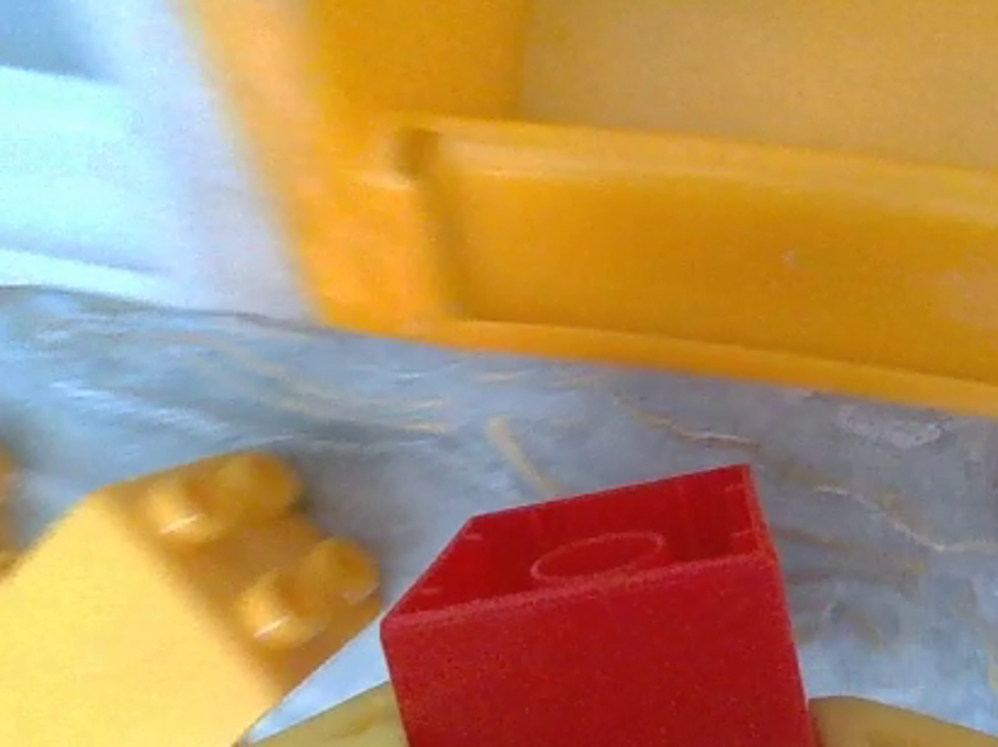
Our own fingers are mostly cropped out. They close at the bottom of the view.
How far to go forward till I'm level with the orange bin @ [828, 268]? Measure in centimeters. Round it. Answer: 1 cm from the fingertips.
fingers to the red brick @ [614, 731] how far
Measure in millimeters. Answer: I estimate 26 mm.
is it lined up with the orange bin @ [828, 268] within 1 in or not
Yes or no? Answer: No
